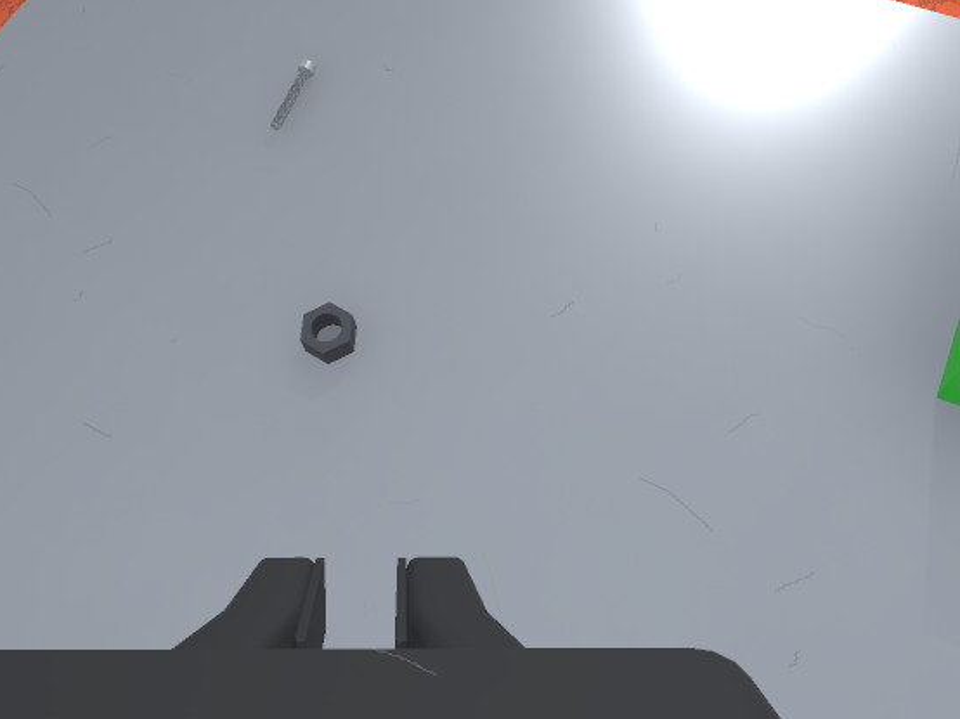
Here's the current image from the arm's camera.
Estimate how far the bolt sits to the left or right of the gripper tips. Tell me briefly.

0.036m left, roughly.

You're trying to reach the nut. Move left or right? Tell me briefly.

Left, I think.

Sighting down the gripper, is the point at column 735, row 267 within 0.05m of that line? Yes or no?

no

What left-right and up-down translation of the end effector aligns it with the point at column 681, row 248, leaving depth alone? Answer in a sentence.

Slide 0.095m right and 0.040m up.

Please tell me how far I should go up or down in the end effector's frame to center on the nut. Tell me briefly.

Approximately 0.016m up.

